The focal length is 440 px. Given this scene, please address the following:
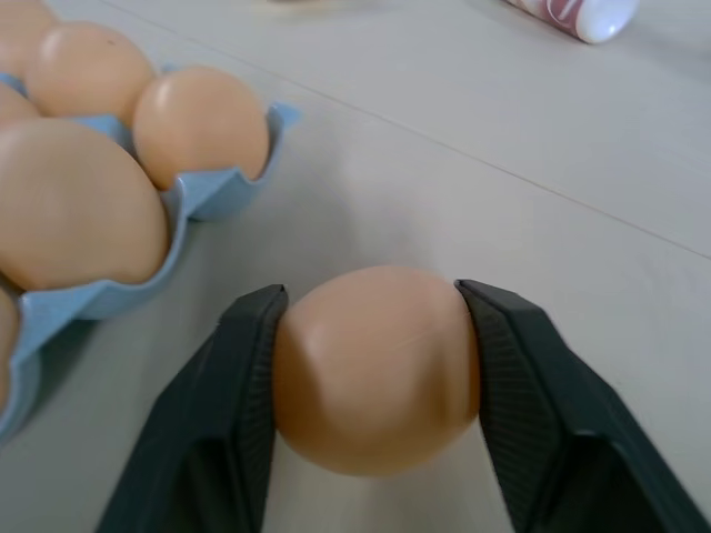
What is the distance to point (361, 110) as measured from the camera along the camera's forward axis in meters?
0.207

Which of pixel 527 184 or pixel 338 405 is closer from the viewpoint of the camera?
pixel 338 405

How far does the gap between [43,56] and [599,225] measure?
0.191 metres

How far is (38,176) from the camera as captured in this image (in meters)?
0.094

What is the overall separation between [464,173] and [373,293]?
111mm

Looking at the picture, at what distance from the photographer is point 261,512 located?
0.069 meters

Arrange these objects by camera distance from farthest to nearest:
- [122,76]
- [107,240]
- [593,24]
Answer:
[593,24] > [122,76] > [107,240]

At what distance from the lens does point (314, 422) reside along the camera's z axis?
3.06 inches

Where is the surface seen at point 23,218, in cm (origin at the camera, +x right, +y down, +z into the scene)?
(-6.9, -1.0, 9.1)

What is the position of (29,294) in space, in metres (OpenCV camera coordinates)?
(-0.065, 0.006, 0.088)

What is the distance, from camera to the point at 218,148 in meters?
0.121

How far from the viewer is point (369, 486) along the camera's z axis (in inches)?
3.57

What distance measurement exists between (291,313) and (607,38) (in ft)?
0.938

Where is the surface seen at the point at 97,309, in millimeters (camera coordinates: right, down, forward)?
(-57, 10, 98)

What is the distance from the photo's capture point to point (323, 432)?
7.7 centimetres

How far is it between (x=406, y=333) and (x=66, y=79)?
0.127m

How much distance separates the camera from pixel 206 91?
124mm

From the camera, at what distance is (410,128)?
20.0 cm

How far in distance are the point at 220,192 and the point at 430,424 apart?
0.268ft

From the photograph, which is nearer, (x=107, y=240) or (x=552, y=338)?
(x=552, y=338)

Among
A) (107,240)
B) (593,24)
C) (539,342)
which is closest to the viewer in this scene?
(539,342)

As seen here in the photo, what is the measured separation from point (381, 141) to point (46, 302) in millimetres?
142
